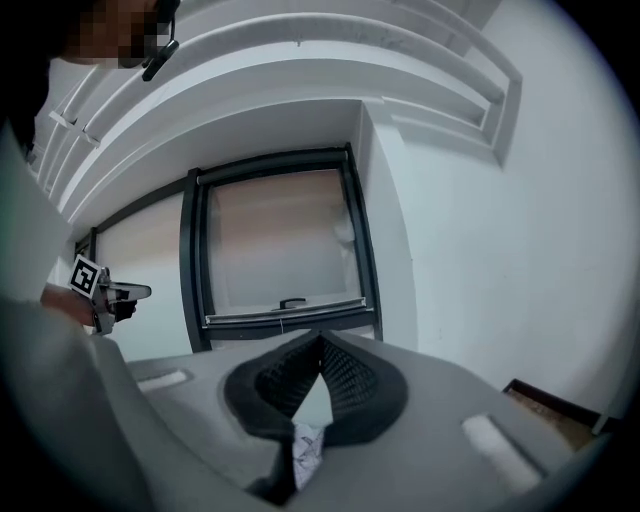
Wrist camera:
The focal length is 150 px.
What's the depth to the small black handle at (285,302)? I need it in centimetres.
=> 70.3 centimetres
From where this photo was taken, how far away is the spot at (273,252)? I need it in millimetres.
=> 754 millimetres
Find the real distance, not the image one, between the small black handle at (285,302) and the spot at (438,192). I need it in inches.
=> 31.6 inches
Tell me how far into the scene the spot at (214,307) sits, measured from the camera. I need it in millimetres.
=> 692 millimetres
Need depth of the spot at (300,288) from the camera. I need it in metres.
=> 0.743 metres
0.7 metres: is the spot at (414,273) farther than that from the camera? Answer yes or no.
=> no
